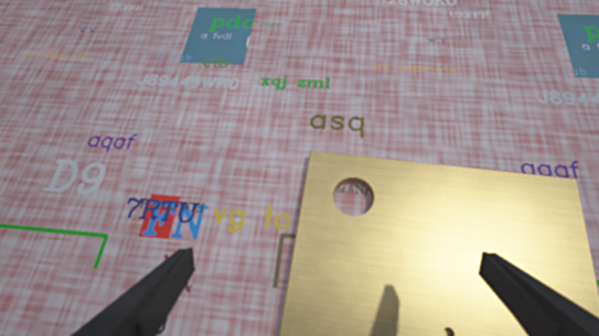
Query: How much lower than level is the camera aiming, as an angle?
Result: 65°
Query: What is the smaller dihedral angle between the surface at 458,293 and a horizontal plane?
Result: 0°
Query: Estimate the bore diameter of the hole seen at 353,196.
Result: 2.3 cm
